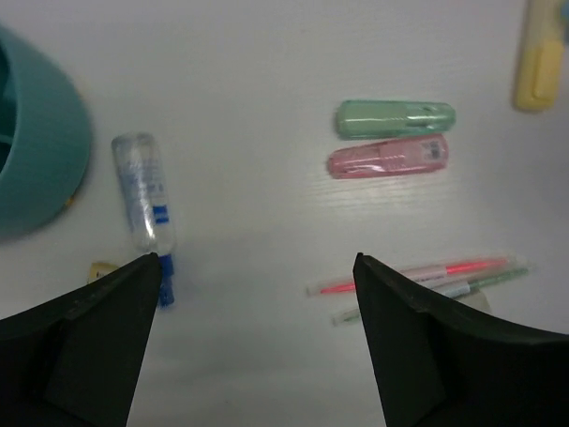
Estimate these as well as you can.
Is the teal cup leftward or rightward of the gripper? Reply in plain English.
Left, no doubt.

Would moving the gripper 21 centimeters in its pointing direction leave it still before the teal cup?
no

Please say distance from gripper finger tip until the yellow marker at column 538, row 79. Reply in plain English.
25.7 centimeters.

